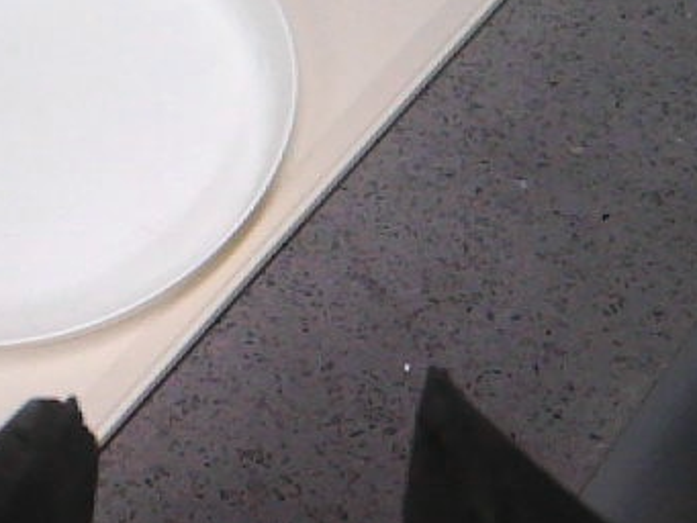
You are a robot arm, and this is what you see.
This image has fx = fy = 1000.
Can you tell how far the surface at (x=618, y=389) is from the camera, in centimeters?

I'd estimate 29.8 centimeters.

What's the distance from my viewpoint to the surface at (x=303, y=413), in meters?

0.294 meters.

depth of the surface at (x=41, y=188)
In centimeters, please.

Around 32.6 centimeters.

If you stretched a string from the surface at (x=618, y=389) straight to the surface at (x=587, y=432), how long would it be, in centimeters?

1.6 centimeters or so.

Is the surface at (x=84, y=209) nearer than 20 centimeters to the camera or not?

Nope

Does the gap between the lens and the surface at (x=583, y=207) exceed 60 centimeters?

Nope

